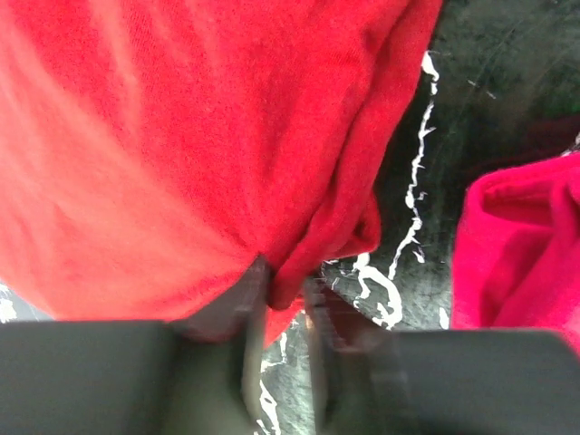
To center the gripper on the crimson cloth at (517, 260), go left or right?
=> right
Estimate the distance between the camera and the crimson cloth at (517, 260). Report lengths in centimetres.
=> 9 cm
